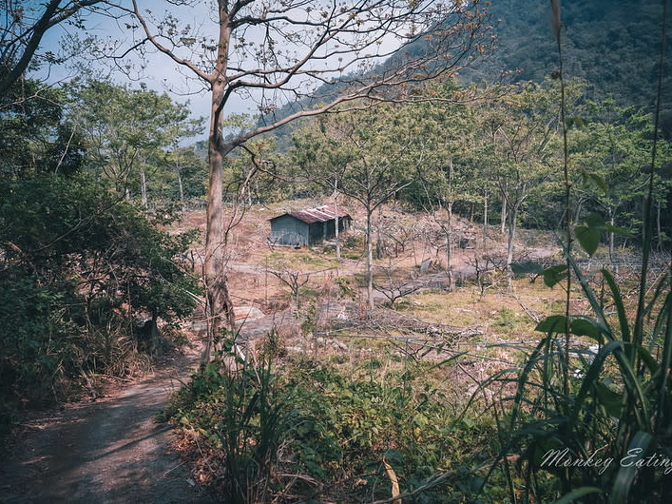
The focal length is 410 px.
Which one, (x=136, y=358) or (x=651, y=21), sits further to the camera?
(x=651, y=21)

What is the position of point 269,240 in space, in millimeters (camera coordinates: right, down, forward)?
(-5818, -1050, 35827)

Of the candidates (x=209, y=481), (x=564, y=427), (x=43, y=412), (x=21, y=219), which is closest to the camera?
(x=564, y=427)

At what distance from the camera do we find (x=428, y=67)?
6.46 meters

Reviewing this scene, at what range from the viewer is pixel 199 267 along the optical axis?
18712 millimetres

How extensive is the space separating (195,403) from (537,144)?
74.3 ft

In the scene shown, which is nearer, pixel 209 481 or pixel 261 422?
pixel 261 422

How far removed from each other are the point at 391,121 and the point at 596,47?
73025mm

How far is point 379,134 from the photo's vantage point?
795 inches

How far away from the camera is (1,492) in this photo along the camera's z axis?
347 cm

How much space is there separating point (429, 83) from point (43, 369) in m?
7.39

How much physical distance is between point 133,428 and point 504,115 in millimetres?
28810

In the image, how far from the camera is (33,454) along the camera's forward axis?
4245mm

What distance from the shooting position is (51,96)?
29.9 feet

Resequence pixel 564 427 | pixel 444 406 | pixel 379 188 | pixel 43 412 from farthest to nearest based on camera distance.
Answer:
pixel 379 188
pixel 43 412
pixel 444 406
pixel 564 427

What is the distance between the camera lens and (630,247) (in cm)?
2473

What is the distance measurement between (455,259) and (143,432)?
99.9 ft

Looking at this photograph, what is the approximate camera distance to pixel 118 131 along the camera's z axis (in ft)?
101

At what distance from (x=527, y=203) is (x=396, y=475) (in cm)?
2480

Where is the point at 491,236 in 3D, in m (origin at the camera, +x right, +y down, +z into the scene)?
(14.95, -1.52, 39.62)

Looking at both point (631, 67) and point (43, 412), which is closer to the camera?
point (43, 412)

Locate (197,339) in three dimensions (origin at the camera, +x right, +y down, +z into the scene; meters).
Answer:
(-3.97, 2.48, 11.69)

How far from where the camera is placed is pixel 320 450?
10.9 ft
